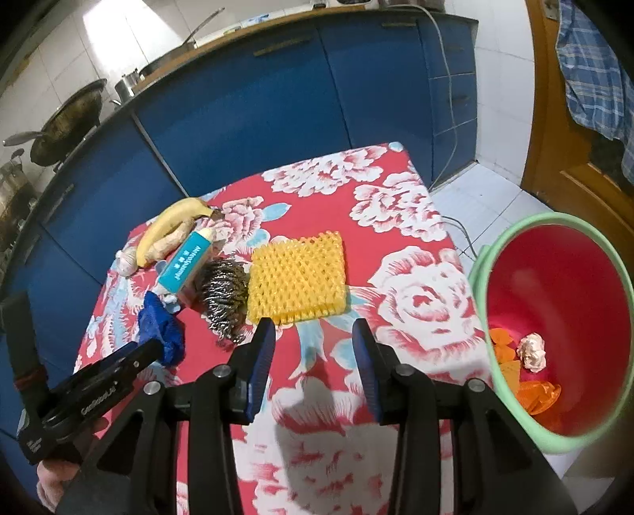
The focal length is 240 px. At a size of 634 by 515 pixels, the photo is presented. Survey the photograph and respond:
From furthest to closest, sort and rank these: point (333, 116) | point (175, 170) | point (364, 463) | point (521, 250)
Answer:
point (333, 116), point (175, 170), point (521, 250), point (364, 463)

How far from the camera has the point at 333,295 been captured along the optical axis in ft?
0.576

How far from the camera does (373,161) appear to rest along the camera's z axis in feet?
0.975

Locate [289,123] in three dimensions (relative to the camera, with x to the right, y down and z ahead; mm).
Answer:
(-65, -346, 534)

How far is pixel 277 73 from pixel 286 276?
0.511m

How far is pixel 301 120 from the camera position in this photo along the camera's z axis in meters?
0.543

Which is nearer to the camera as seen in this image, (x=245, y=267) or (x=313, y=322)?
(x=313, y=322)

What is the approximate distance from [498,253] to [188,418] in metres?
0.265

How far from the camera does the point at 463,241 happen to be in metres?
0.800

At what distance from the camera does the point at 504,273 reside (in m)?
0.237

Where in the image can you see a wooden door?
(555, 159)

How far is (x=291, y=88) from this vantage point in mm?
474

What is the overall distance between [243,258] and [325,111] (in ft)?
1.663

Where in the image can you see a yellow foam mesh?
(297, 277)

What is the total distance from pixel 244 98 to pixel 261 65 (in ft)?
0.300

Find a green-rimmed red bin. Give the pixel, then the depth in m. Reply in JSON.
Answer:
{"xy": [480, 277], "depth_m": 0.182}

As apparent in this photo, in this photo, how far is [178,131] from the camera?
16.53 inches

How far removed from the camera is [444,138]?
0.817 m

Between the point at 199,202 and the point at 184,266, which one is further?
the point at 199,202

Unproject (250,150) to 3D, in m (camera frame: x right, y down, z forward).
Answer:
(-0.158, -0.274, 0.536)
